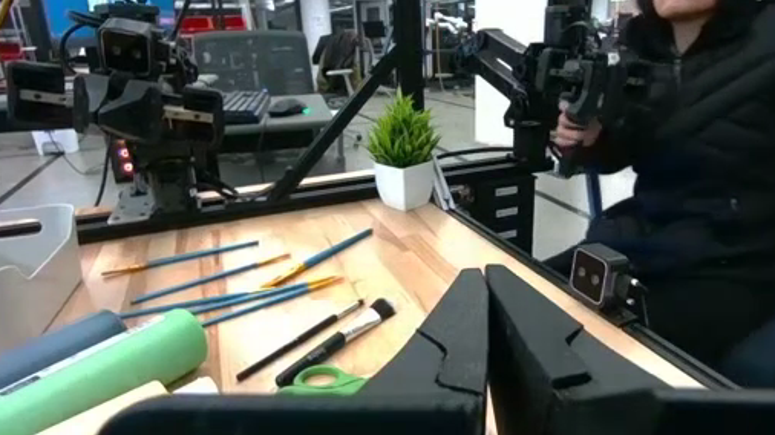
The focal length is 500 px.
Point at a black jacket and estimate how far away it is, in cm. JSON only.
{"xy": [769, 74], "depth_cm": 65.9}
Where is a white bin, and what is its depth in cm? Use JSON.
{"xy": [9, 274], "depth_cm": 38.6}
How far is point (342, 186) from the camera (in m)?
0.816
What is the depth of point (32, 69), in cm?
46.8
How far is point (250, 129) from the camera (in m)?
1.111
